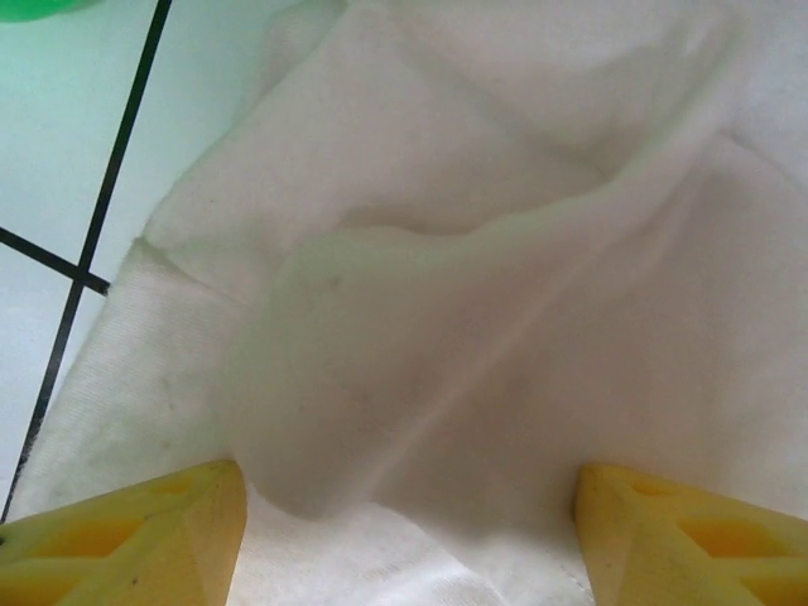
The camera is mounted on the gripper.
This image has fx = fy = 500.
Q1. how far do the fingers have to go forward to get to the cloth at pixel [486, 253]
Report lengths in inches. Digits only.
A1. 1.0

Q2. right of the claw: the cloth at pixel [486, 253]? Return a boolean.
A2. true

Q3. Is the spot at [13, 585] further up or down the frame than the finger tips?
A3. down

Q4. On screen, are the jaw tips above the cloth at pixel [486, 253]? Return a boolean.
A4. false

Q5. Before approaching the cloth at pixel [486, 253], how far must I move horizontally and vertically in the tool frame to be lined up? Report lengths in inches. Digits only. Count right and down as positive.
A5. (0.6, -1.5)

